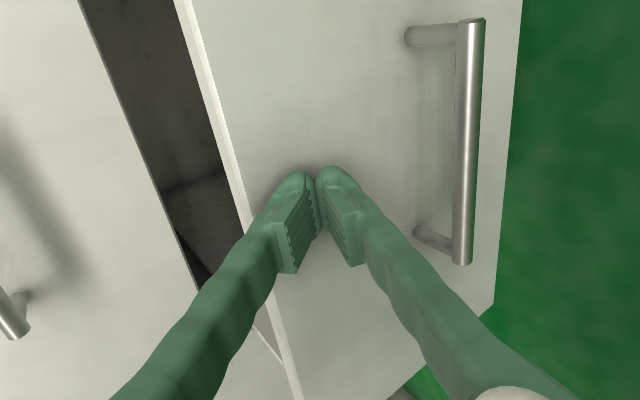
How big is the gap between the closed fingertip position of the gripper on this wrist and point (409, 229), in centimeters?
8.7

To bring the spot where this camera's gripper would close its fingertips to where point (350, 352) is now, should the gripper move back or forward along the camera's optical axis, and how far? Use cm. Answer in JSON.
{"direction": "forward", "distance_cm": 6.5}

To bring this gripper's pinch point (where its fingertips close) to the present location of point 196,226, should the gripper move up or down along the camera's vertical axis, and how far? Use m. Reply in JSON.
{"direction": "down", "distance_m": 0.042}

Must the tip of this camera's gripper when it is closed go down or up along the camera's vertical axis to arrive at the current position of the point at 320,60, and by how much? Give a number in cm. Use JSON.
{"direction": "up", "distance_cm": 6.0}

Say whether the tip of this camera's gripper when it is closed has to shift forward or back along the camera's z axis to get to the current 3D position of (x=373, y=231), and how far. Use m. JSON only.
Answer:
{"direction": "back", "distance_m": 0.052}

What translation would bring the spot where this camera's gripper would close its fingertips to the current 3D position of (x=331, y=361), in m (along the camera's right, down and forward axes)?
(0.008, 0.105, 0.055)

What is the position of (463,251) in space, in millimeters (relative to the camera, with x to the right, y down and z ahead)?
(82, 29, 209)

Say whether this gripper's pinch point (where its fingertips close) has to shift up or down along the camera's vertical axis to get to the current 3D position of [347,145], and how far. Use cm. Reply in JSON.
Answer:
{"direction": "up", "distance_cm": 2.6}

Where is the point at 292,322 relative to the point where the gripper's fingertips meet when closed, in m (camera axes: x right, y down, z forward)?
(-0.015, 0.069, 0.024)

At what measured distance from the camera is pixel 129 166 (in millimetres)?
262

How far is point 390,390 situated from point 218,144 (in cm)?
24.2

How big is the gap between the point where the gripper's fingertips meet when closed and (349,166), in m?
0.026

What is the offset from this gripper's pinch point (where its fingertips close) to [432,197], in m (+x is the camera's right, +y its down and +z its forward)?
(0.075, 0.000, 0.065)

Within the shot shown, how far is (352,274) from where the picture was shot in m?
0.218

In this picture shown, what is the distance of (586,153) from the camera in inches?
18.88

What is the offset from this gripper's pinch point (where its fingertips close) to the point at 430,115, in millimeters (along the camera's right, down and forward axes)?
(66, -48, 38)

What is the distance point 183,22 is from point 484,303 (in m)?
0.337

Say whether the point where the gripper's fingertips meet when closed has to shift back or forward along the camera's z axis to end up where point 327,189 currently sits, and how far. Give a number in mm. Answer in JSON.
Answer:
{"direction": "back", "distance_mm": 23}

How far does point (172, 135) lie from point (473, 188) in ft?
1.970

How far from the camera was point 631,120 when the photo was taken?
0.427 m
